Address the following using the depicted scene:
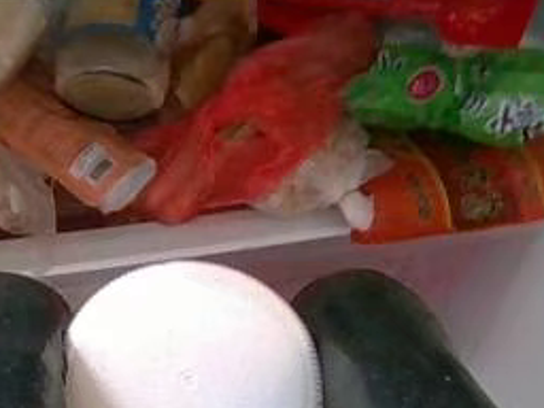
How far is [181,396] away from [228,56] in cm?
49.4

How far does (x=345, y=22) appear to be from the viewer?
558 millimetres

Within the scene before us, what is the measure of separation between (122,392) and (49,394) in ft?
0.034

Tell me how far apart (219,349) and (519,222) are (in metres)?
0.550

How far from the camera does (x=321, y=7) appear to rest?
560mm

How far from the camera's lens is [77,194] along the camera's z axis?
20.85 inches

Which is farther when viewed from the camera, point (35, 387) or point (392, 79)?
point (392, 79)

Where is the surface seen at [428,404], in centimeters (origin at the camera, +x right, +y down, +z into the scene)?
(1.3, 1.7, 7.4)

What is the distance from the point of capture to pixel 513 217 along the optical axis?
610 mm

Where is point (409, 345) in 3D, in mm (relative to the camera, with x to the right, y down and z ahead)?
(12, 13, 82)

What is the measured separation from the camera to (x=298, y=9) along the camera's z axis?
566 millimetres

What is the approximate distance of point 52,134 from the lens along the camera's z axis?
532 mm

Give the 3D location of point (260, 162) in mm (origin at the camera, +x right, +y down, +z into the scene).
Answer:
(-9, -25, 553)

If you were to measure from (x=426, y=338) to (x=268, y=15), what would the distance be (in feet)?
1.653

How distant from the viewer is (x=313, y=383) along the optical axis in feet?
0.284

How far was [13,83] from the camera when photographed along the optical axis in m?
0.545

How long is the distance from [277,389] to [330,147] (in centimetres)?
47.9

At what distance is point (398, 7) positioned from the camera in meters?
0.549

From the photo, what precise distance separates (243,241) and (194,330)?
1.563ft
